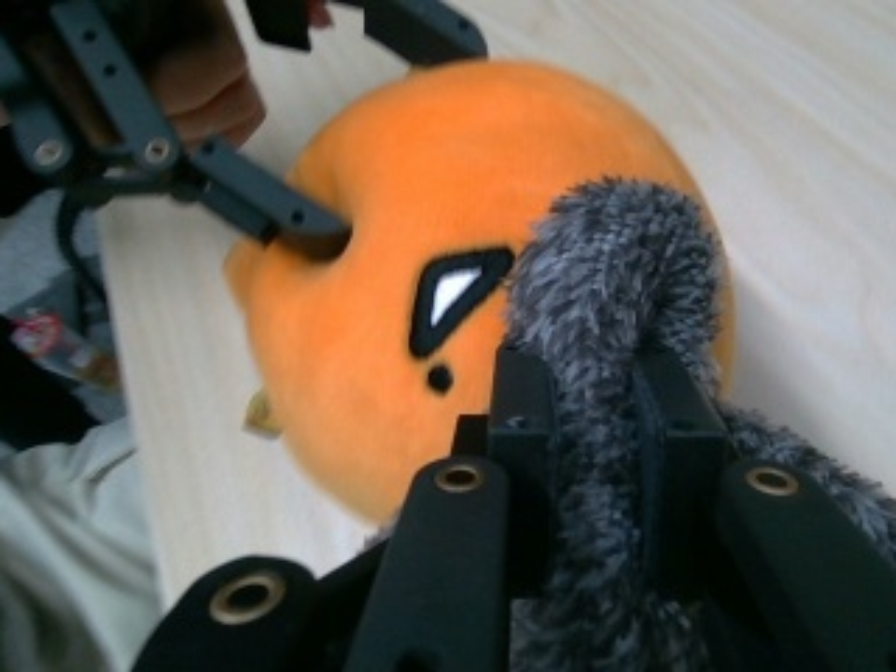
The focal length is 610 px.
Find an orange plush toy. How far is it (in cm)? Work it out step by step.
Location: (441, 163)
Opposite edges: (273, 409), (589, 84)
Apparent span = √((589 − 273)² + (409 − 84)²) = 453 px
Physical span ≈ 11.1 cm
Depth = focal length × physical span ÷ apparent span = 610 × 11.1 ÷ 453 = 14.9 cm
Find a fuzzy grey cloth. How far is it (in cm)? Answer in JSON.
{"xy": [614, 292], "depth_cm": 9.5}
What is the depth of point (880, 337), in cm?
18.6
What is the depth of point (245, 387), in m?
0.233
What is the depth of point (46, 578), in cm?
30.3
